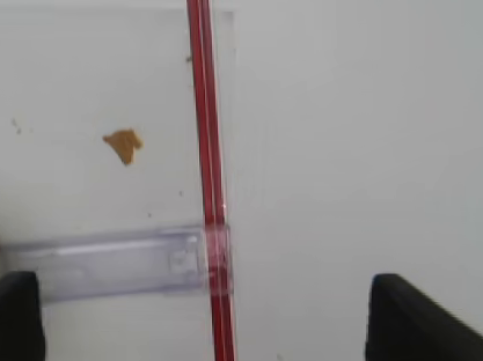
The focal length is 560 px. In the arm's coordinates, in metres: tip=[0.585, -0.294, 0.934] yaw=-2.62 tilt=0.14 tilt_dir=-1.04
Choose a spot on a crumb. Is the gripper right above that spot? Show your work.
Crumb: pixel (124, 140)
Spot straight below the gripper: (203, 150)
Error right in the image ≈ -0.038 m
Error up in the image ≈ 0.006 m
Image right, in the arm's axes = (cos(yaw), sin(yaw)) = (cos(-2.62), sin(-2.62)) = (-0.867, -0.498)
Image up, in the arm's axes = (-sin(yaw), cos(yaw)) = (0.498, -0.867)
Move = error right * image right + error up * image up = -0.038 * (-0.867, -0.498) + 0.006 * (0.498, -0.867) = (0.036, 0.014) m
Goal = tip + move = (0.585, -0.294) + (0.036, 0.014) = (0.621, -0.280) m
Length of the move = sqrt(0.036^2 + 0.014^2) = 0.039 m
Lined up (within 0.02 m)? 0.039 >= 0.02, so no
